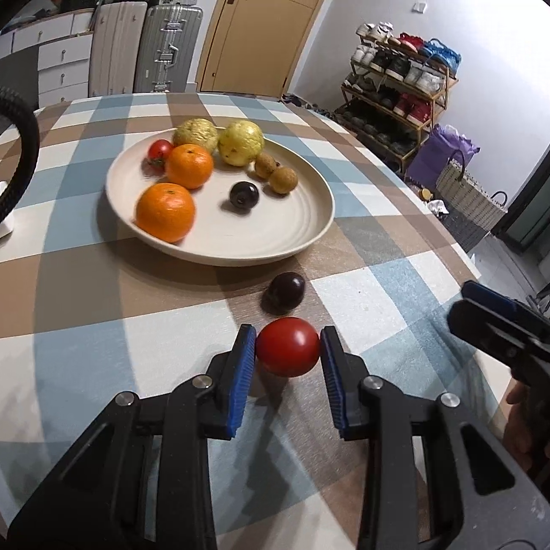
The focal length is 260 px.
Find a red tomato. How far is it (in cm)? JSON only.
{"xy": [288, 344], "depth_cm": 11.3}
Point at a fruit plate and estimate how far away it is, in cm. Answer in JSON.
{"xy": [281, 226], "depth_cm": 21.9}
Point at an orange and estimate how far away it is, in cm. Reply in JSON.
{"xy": [166, 209], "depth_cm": 14.4}
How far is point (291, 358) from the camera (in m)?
0.11
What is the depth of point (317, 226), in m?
0.21
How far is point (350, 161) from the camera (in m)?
0.39
